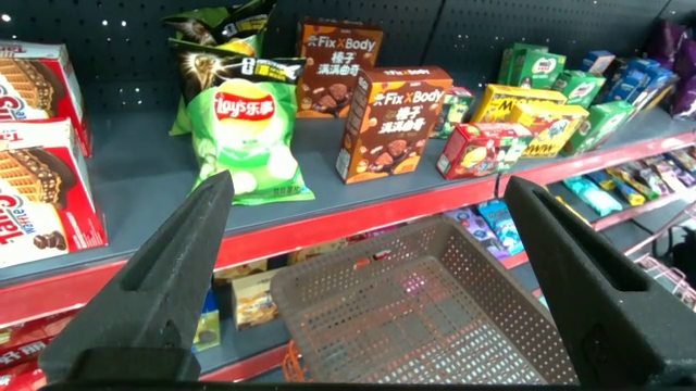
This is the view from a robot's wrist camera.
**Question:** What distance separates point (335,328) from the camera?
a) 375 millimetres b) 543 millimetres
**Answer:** b)

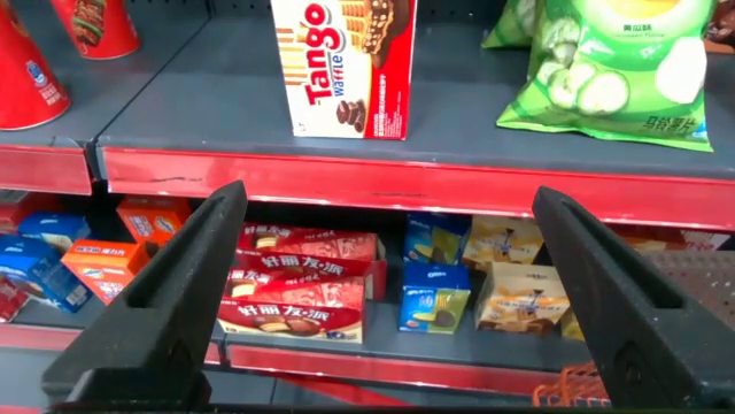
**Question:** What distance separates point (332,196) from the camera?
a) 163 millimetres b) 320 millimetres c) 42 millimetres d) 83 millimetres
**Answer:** b)

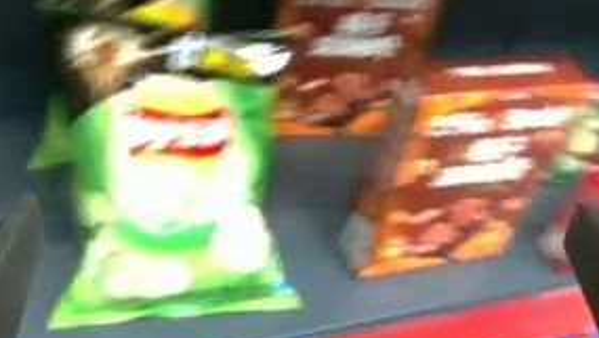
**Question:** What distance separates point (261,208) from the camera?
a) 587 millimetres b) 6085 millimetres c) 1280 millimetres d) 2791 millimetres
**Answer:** a)

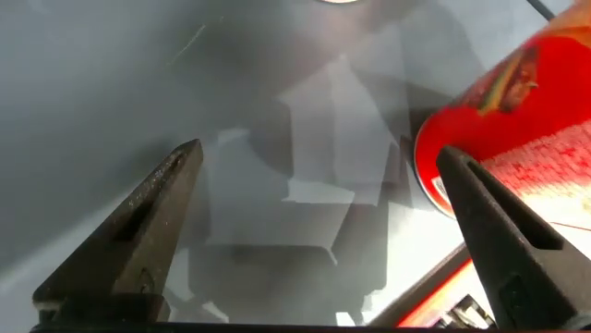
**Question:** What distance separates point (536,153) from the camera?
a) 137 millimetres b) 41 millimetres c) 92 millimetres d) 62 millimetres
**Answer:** c)

